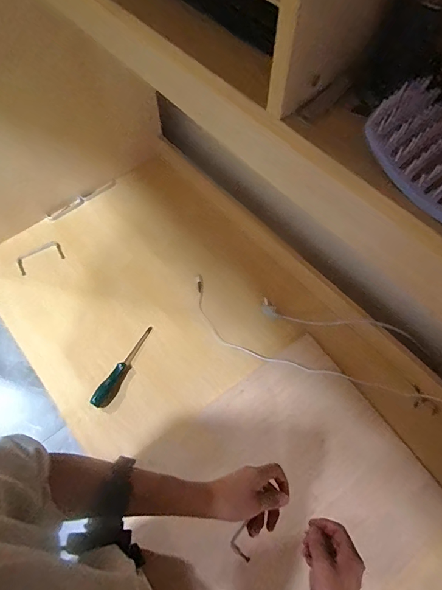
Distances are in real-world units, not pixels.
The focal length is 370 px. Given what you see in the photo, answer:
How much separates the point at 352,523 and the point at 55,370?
0.633 m

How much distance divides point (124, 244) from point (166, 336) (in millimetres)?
266

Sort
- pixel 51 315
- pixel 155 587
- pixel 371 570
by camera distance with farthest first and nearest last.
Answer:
pixel 51 315
pixel 371 570
pixel 155 587

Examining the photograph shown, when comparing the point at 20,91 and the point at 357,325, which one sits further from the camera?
the point at 20,91

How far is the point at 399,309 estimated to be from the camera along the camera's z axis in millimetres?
757

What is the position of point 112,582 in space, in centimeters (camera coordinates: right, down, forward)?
(-7.8, 20.5, 26.9)

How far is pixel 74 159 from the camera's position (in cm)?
107.9

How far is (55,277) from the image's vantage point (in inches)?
35.04

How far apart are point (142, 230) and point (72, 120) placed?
380 millimetres

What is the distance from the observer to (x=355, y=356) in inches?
30.10

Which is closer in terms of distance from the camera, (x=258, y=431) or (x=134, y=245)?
(x=258, y=431)

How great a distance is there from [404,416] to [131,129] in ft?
3.286

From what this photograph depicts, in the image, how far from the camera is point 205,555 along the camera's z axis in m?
0.640

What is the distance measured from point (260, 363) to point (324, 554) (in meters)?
0.343

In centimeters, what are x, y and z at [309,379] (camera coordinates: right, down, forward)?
(17.8, 17.0, 75.1)

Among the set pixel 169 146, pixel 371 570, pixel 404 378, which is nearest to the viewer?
pixel 371 570

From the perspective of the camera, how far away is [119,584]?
0.273 meters

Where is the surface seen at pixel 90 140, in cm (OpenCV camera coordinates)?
(-37.2, -44.1, 105.4)

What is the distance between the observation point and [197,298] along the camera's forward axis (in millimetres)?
852

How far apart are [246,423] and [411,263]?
1.511 feet

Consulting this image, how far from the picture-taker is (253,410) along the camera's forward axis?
724 millimetres

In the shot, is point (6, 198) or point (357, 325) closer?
point (357, 325)

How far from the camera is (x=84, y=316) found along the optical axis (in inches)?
33.21
